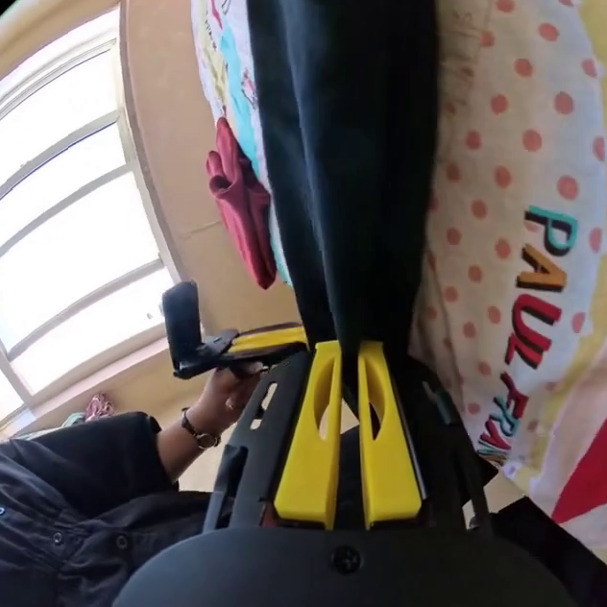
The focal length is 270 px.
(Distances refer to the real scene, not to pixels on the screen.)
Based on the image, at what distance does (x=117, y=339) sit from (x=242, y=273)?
3.324ft

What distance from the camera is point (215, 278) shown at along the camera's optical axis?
146.7 cm

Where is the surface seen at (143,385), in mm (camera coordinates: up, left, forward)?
(-499, 1089, 1572)

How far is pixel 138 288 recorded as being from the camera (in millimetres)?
1529

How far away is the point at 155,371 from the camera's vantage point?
61.72 inches

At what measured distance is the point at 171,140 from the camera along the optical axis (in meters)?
1.129

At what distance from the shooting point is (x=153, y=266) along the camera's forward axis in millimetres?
1511

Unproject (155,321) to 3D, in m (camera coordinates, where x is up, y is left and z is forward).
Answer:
(-0.085, 0.976, 1.624)

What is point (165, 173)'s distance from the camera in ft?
3.889

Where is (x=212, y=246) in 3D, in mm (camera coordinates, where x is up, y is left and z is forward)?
(311, 486, 1396)

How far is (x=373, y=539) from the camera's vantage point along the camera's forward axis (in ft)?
0.128

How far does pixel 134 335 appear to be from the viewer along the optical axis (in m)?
1.578

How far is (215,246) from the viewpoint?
4.590 feet

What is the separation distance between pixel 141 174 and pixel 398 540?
5.113ft
